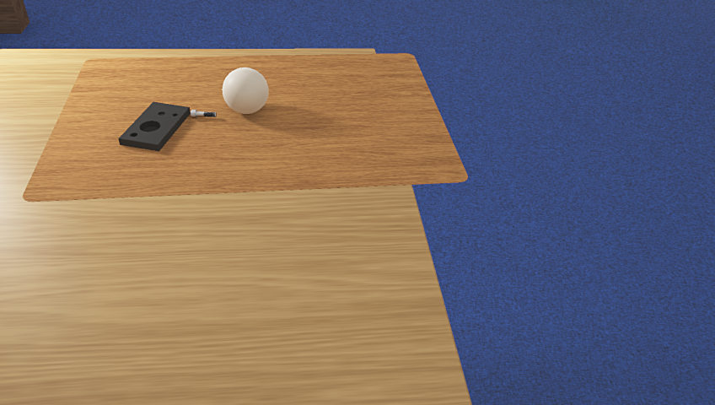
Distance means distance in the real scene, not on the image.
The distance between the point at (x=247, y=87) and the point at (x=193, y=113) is 9.1 centimetres.
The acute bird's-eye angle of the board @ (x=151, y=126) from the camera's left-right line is 78°.
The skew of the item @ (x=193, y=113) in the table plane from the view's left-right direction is 0°.
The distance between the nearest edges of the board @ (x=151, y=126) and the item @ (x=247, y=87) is 5.3 centimetres.
